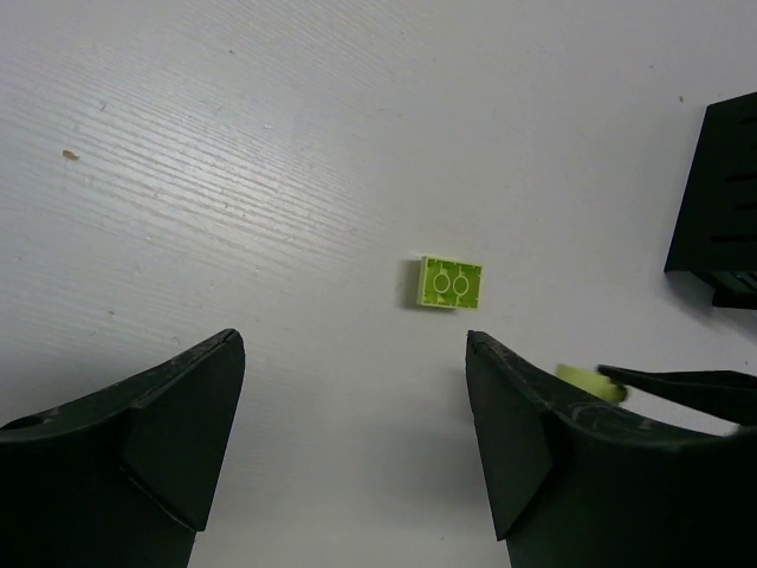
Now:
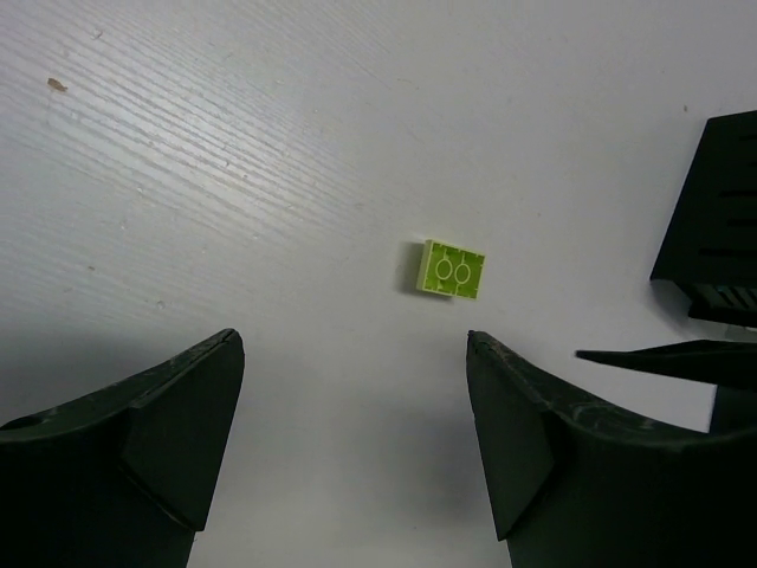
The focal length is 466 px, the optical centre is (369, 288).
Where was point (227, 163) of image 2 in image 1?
[226, 206]
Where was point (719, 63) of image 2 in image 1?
[713, 50]
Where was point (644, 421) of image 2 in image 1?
on the gripper
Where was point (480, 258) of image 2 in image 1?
[477, 269]
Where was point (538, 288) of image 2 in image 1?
[544, 292]
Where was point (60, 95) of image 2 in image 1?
[74, 163]
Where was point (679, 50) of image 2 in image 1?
[667, 43]
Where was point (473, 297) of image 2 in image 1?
[474, 307]
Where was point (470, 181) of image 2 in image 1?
[461, 196]
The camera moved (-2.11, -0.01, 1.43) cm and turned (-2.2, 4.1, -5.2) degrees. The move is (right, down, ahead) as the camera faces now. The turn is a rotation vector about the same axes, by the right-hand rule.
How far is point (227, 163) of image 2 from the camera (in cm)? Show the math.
Match in image 1: (226, 206)
Lens distortion: small
Corrected for the turn = (226, 206) rotated by (2.2, -4.1, 5.2) degrees = (197, 171)
Parallax in x = 197 - 227 = -30 px
Pixels from centre = 197 - 369 = -172 px
Depth = (focal length · move right - pixels from centre · move ahead) / parallax = (466 · (-2.11) - (-172) · 1.43) / (-30) = (-983.26 - (-245.96)) / (-30) = -737.3 / (-30) = 24.6 cm
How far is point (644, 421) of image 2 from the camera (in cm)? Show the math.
Match in image 1: it moves with the camera, so can't triangulate
Depth by eye ≈ 7.7 cm
